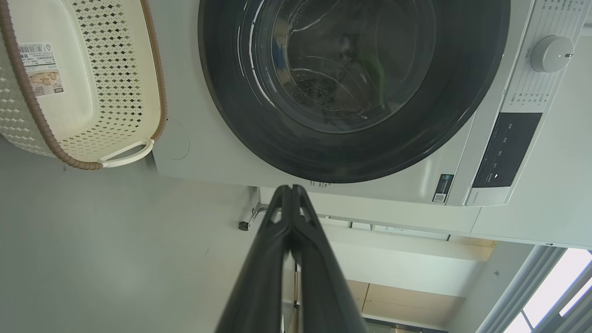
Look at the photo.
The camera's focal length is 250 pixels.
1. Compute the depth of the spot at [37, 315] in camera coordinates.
It's roughly 15.3 inches from the lens.
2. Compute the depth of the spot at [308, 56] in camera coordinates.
It's roughly 17.9 inches from the lens.
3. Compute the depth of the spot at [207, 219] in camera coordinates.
It's roughly 38.6 inches from the lens.
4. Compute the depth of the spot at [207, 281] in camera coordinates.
It's roughly 40.7 inches from the lens.
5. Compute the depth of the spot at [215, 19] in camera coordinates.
It's roughly 15.4 inches from the lens.
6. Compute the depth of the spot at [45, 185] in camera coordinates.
It's roughly 15.4 inches from the lens.
